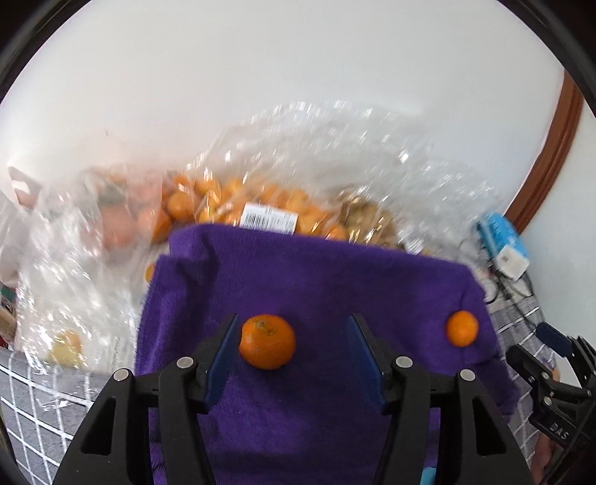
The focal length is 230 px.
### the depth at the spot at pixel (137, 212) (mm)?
182 mm

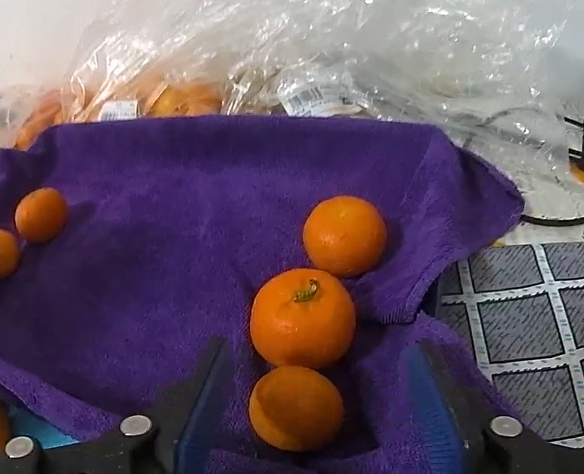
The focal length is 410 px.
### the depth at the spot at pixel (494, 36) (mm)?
256 mm

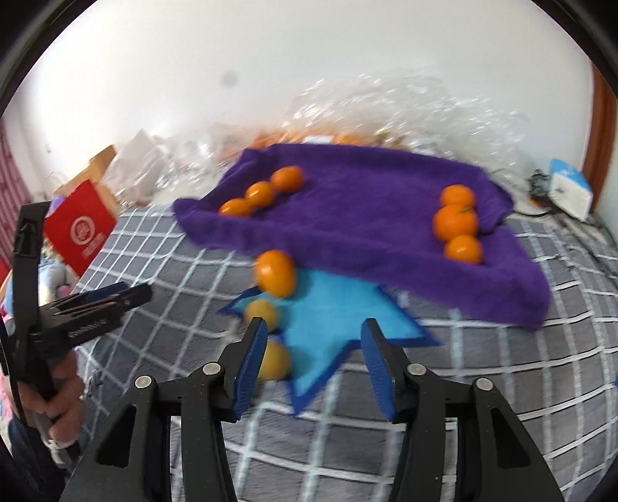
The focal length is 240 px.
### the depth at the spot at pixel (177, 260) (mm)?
242 mm

